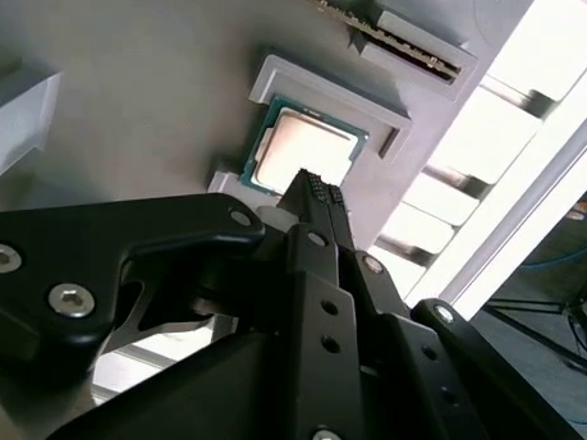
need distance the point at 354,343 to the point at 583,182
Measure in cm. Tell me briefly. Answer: I'd say 17.5 cm.
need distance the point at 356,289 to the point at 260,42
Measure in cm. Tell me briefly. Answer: I'd say 10.5 cm.
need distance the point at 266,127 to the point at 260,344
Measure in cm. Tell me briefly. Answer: I'd say 11.5 cm.
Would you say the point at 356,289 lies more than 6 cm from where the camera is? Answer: Yes
